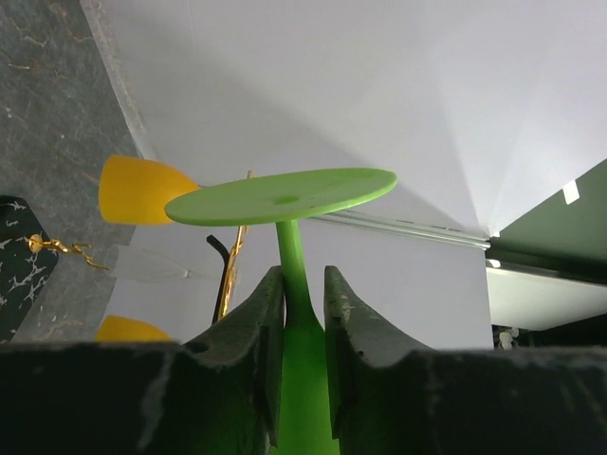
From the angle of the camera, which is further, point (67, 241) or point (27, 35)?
point (67, 241)

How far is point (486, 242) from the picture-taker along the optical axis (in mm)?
1048

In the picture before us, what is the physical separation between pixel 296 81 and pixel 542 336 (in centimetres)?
234.5

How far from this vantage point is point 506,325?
7.170ft

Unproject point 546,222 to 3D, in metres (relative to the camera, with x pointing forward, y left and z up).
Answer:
(1.384, -0.896, 0.017)

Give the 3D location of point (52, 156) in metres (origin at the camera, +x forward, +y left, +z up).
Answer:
(0.515, 0.361, 0.099)

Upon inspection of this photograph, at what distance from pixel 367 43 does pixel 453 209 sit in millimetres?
538

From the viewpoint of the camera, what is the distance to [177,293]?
34.45 inches

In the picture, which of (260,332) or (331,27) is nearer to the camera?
(260,332)

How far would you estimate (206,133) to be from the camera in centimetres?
76.7

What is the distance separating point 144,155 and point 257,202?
2.710ft

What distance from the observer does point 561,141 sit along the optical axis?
68.2cm

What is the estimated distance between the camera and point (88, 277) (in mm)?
679

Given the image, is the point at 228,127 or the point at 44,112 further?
the point at 228,127

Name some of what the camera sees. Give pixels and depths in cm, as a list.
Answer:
- stem (296, 255): 13.0 cm

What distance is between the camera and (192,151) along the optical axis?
2.750 ft

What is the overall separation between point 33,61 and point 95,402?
56.9 cm

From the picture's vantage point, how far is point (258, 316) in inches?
3.74
